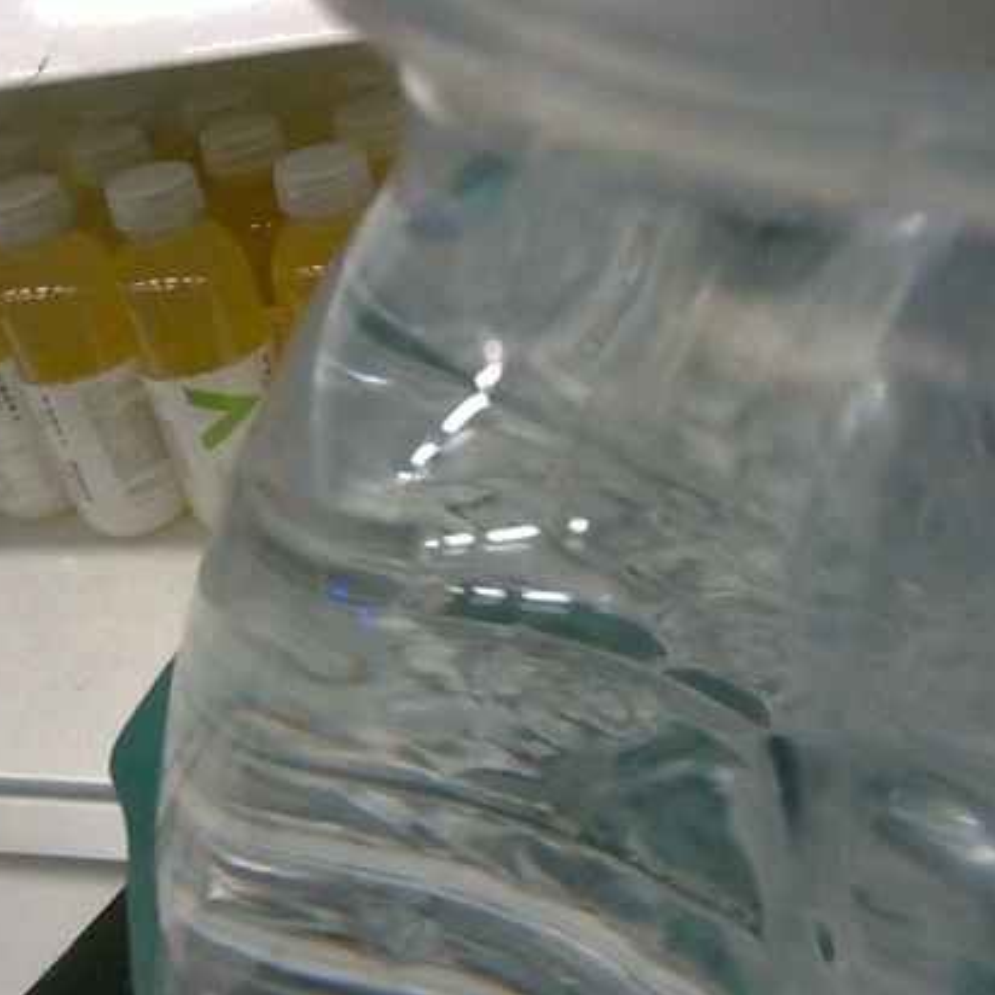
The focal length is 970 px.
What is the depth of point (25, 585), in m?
0.499
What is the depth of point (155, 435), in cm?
49.1
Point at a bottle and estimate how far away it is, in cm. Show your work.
Location: (56, 288)
Opposite edges: (19, 178), (138, 536)
Size in pixels = sqrt((138 - 19)^2 + (536 - 178)^2) = 377 px
Real size: about 18.9 cm
Depth = focal length * real size / size in pixels = 970 * 18.9 / 377 = 48.6 cm
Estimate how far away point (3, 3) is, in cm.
21.8
